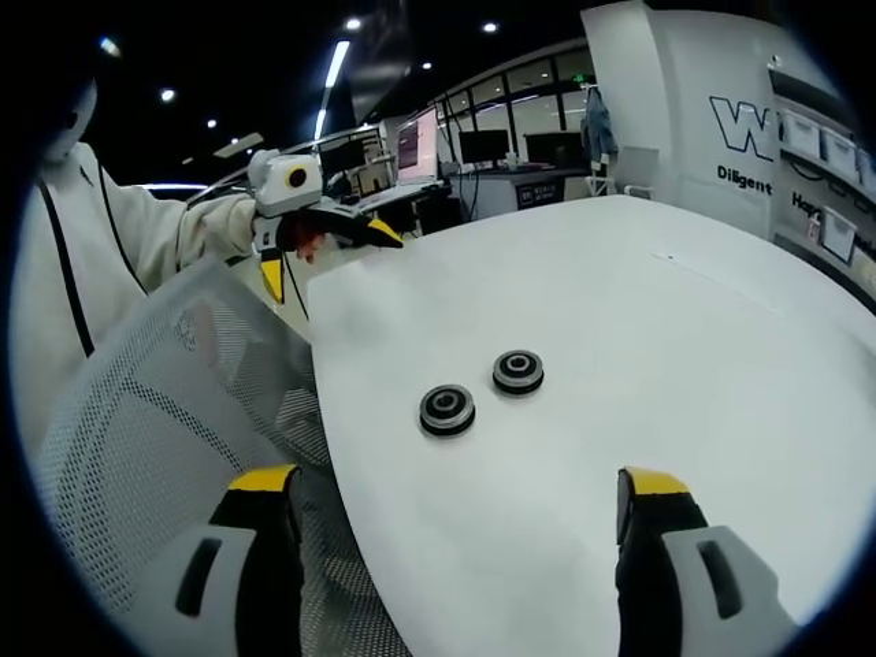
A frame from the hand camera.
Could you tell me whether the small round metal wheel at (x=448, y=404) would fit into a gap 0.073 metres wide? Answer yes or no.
yes

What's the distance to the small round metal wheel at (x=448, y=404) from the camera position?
approx. 21.7 centimetres

